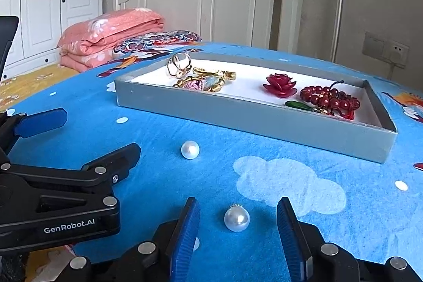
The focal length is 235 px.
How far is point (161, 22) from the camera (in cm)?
120.9
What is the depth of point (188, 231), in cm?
9.4
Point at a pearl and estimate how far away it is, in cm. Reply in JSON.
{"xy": [236, 219], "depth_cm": 11.9}
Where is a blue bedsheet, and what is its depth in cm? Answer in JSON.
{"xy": [369, 231], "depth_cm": 12.2}
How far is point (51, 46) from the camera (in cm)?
146.9
